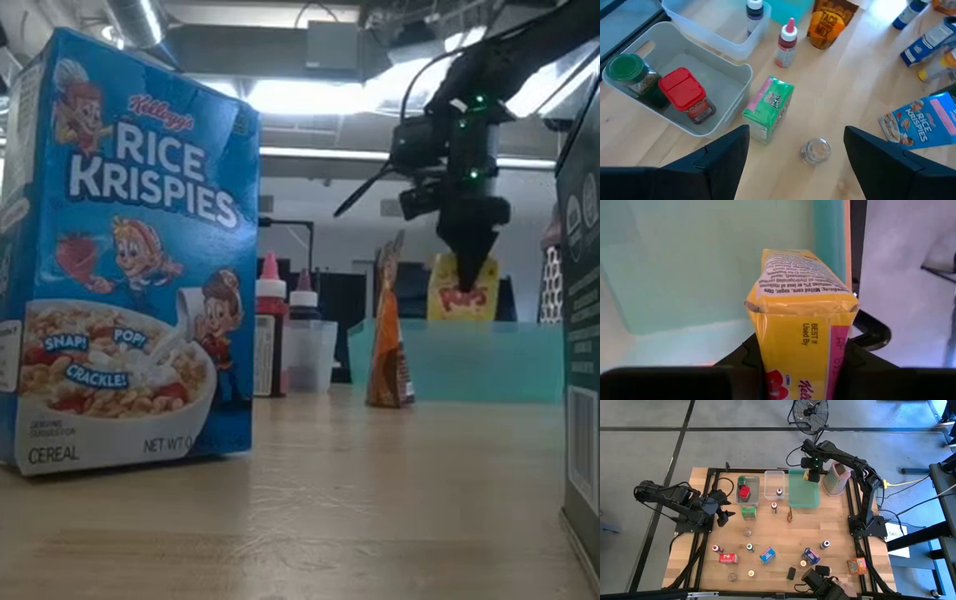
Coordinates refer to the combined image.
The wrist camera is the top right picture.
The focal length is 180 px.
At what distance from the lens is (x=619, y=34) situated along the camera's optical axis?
132.0 cm

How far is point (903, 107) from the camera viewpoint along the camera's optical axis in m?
0.311

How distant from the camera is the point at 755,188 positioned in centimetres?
30.6

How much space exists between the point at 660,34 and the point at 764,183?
12.61 inches

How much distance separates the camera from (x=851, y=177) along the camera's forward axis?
13.01 inches

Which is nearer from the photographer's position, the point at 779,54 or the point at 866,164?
the point at 866,164

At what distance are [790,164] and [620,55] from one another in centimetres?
30.6

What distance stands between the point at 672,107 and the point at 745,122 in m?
0.175

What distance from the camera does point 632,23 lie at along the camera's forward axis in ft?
4.474

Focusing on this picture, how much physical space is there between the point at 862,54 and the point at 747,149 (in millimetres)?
428

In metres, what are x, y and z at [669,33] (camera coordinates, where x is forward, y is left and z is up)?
(0.326, 0.201, 0.125)

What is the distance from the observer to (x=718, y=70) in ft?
1.222

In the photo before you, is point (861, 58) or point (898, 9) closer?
point (861, 58)

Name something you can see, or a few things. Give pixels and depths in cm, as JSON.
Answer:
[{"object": "small round jar", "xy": [816, 150], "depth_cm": 28.4}, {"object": "green box", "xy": [769, 108], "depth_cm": 22.8}]

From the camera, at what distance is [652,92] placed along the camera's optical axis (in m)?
0.277

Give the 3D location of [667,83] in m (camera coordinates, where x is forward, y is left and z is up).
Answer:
(0.267, 0.166, 0.028)

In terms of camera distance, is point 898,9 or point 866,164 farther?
point 898,9

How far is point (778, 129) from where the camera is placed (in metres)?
0.348
